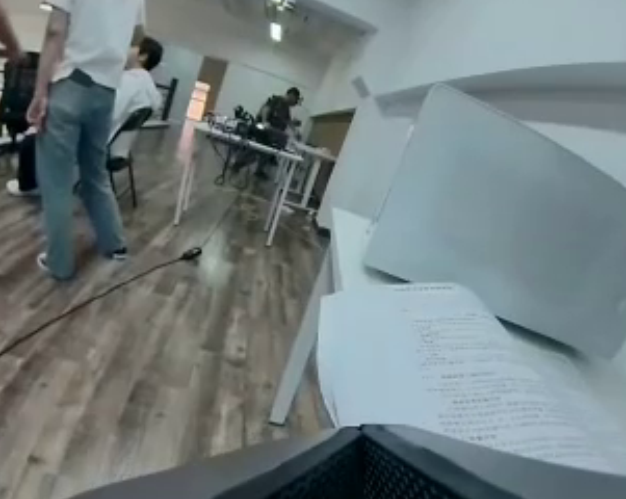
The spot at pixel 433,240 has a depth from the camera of 37.5 centimeters.
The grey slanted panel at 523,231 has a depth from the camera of 34.7 centimeters.
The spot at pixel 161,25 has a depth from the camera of 369.0 centimeters.
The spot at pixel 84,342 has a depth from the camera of 99.7 centimeters.
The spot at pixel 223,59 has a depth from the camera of 399.7 centimeters.
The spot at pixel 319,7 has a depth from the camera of 227.3 centimeters.
